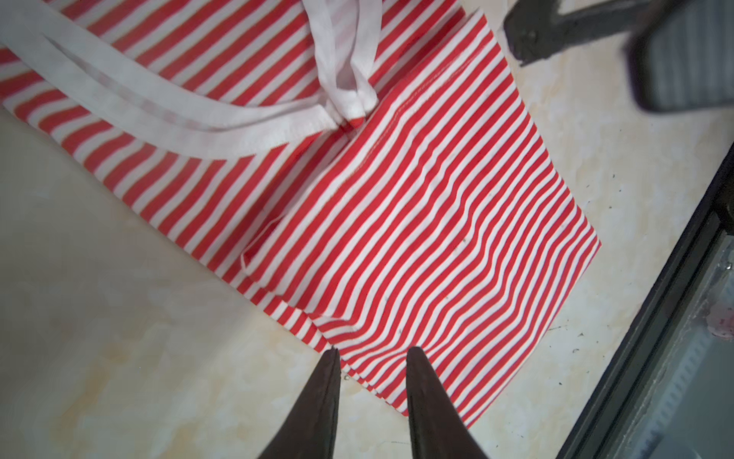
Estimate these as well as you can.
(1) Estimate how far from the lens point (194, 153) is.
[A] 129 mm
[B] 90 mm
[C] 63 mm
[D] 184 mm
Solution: A
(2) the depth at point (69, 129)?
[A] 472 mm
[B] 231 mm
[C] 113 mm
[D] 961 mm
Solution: C
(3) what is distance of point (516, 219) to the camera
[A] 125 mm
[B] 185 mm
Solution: B
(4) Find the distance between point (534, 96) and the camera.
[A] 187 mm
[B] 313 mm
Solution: A
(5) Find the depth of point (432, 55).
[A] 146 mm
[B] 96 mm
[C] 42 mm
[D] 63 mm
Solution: A
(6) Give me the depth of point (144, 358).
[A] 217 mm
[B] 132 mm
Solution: B
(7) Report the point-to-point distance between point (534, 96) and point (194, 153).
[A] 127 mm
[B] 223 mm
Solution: B
